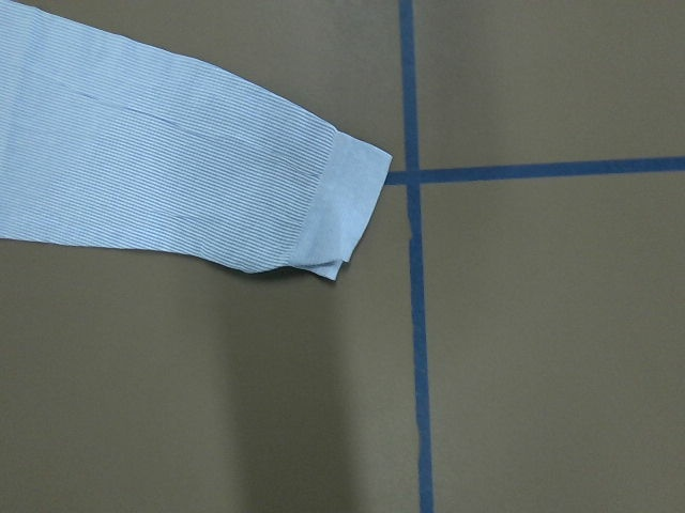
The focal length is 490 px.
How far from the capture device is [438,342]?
0.360 metres

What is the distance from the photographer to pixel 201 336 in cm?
37.5

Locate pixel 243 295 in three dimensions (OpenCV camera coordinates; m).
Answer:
(-0.076, 0.031, 0.373)

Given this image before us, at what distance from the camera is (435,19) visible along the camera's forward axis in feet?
1.182

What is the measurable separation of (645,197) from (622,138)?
0.045m

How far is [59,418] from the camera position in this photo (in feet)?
1.259

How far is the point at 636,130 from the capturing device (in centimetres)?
34.8

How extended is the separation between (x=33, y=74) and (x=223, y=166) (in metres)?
0.169

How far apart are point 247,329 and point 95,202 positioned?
15.4 centimetres

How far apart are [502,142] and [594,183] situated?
71mm

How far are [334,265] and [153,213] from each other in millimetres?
145

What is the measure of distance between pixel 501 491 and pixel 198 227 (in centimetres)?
29.5

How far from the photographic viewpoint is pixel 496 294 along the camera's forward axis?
14.04 inches

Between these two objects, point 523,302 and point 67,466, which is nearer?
point 523,302

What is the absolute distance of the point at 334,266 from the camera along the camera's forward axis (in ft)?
1.190

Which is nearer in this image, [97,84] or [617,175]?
[617,175]

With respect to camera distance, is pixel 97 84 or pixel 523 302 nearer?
pixel 523 302

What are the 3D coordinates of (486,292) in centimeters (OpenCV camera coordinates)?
(10.3, 2.7, 35.7)

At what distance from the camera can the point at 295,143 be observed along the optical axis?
36.9 centimetres

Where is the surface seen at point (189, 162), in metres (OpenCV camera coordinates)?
(-0.117, -0.070, 0.376)

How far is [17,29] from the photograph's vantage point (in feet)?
1.268
